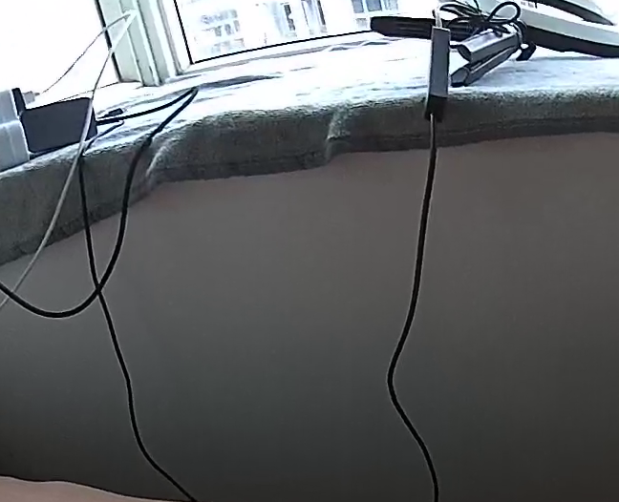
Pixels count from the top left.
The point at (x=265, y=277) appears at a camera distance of 41.0 cm.
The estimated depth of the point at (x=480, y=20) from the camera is 43.1 cm.
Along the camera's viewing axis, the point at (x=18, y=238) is 44.2 cm out.
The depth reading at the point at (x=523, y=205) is 35.8 cm.
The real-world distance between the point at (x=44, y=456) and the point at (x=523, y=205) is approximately 51.8 cm.
